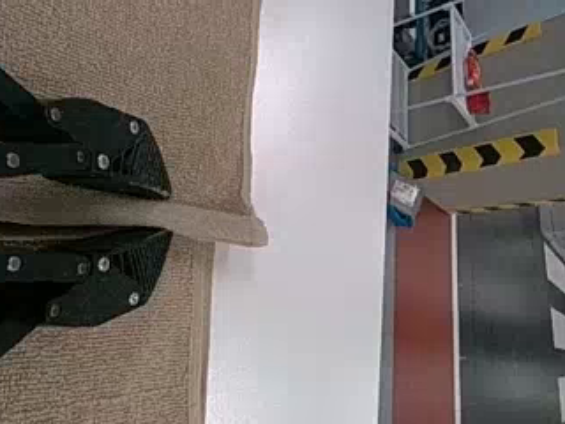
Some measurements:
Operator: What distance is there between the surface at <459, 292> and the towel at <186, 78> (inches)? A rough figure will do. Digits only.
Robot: 120
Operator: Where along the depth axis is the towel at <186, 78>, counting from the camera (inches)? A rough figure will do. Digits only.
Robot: 10
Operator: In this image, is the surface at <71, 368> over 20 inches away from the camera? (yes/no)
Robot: No
